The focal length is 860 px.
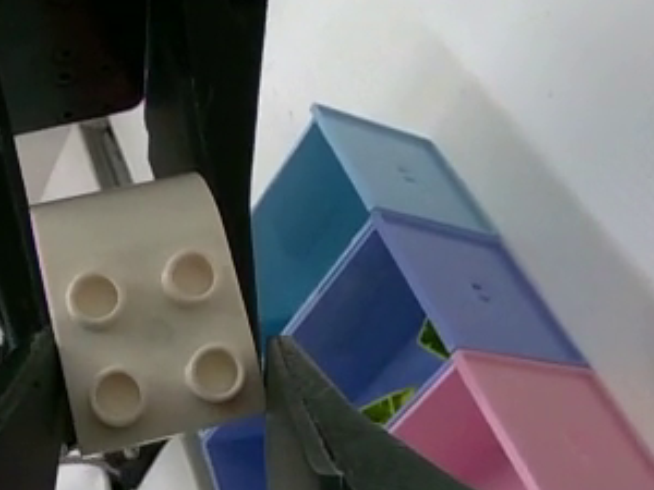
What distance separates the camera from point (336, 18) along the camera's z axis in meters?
0.529

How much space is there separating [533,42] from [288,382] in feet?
1.067

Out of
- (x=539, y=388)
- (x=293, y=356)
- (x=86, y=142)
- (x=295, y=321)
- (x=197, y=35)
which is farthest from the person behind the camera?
(x=86, y=142)

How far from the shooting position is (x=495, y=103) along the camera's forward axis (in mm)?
417

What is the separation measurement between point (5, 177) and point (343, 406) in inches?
2.96

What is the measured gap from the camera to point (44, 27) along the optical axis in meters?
0.171

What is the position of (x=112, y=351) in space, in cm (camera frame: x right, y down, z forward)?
(-3.4, 1.7, 13.3)

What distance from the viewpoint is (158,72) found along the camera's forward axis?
178mm

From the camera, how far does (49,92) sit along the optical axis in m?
0.188

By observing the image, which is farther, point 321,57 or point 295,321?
point 321,57

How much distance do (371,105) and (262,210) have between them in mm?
98

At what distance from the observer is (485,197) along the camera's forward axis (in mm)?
414

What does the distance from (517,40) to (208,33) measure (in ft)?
0.946

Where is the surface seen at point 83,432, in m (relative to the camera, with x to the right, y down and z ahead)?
(-0.038, 0.029, 0.129)

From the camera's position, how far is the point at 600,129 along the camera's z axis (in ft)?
1.214

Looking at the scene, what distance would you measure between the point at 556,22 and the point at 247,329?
0.996 feet

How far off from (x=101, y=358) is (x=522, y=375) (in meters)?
0.223

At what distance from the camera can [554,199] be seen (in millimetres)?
382

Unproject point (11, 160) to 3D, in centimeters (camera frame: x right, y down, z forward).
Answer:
(-5.5, -1.5, 14.5)

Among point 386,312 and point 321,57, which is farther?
point 321,57

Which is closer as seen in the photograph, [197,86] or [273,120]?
[197,86]

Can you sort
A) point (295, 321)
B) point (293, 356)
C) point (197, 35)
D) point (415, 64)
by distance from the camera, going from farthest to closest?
point (415, 64) > point (295, 321) > point (197, 35) > point (293, 356)

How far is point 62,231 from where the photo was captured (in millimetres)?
138
